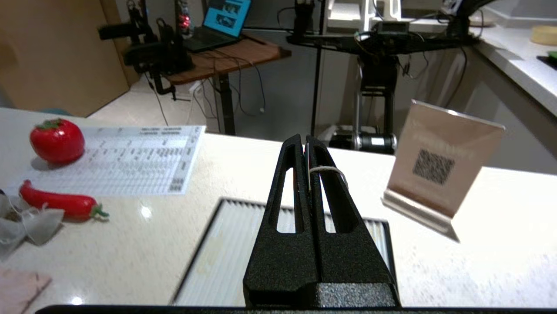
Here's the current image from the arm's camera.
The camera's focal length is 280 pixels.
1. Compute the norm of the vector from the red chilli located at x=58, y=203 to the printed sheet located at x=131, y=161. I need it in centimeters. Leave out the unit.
13.7
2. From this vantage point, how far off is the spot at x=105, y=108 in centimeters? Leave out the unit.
234.6
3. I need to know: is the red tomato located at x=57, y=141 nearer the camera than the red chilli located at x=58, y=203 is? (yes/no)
No
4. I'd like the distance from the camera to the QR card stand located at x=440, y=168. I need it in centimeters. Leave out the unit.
37.5
